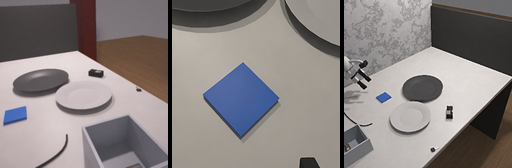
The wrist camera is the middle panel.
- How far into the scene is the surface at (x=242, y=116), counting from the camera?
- 21.0 centimetres
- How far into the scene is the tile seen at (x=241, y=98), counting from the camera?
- 21.7 centimetres
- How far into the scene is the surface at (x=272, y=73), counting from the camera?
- 24.7 centimetres
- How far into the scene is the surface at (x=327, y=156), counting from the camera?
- 21.7 centimetres
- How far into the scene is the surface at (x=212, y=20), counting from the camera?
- 26.3 centimetres
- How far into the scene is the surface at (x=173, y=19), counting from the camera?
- 25.3 centimetres
